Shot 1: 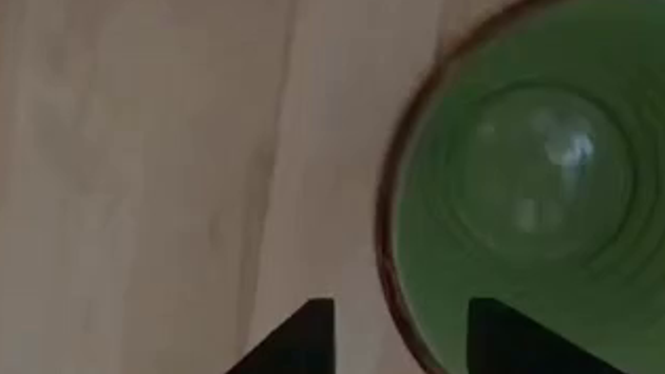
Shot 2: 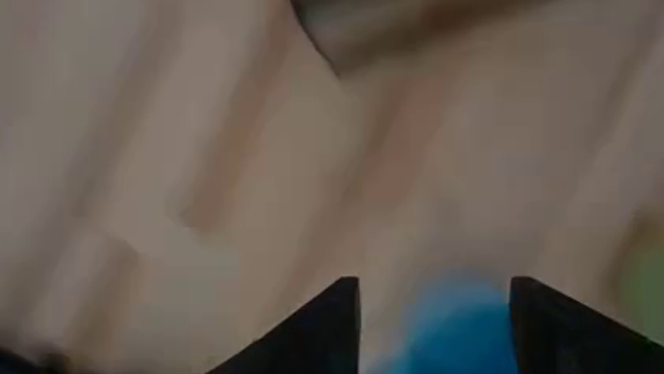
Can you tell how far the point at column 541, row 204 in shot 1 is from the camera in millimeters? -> about 209 millimetres
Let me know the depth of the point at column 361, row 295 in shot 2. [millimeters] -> about 340 millimetres
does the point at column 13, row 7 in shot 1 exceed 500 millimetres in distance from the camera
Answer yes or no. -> no
